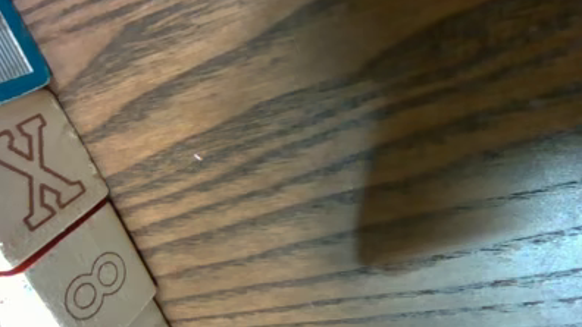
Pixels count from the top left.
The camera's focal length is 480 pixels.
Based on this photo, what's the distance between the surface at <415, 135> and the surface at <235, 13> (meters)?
approx. 0.039 meters

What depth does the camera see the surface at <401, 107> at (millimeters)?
approx. 85 millimeters

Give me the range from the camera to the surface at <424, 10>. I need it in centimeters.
approx. 7.6 centimeters

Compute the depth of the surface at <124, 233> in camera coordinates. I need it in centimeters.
approx. 12.9 centimeters

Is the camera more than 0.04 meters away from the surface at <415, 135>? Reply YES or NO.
YES

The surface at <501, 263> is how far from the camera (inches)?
approx. 3.6 inches

